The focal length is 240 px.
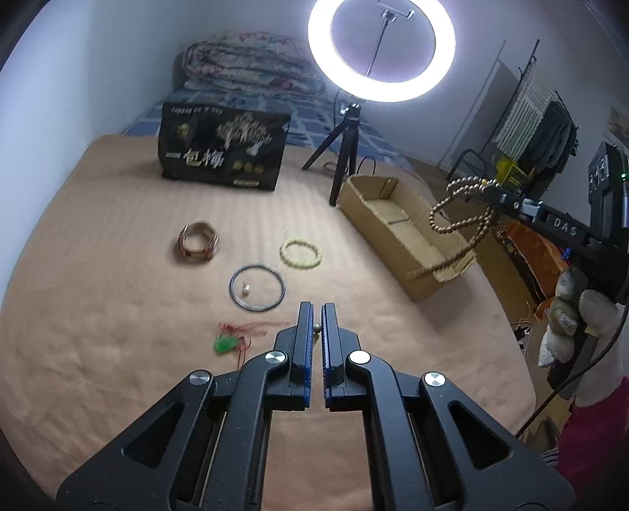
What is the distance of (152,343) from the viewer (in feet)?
0.687

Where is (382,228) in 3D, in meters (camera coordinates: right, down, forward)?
(0.107, -0.032, 0.376)

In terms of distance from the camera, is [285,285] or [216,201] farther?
[216,201]

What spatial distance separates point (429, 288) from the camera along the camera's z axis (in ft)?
1.085

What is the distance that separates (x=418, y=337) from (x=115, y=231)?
487mm

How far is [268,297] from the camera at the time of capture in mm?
298

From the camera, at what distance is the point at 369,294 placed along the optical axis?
0.347m

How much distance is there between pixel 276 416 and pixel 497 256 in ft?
5.522

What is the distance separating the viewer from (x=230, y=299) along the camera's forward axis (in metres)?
0.279

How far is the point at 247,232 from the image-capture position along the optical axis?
0.360 m

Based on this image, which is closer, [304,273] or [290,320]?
[290,320]

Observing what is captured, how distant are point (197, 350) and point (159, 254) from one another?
0.148 m

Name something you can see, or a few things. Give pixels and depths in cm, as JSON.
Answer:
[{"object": "tan bed cover", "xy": [117, 322], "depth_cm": 20.4}]

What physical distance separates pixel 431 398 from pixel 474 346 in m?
0.392

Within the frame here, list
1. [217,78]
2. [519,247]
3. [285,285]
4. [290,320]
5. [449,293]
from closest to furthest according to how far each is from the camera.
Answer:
1. [290,320]
2. [285,285]
3. [449,293]
4. [217,78]
5. [519,247]

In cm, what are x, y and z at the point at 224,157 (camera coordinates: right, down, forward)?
(-16.2, -16.1, 38.8)

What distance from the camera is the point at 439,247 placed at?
1.522ft

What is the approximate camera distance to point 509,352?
0.345 meters
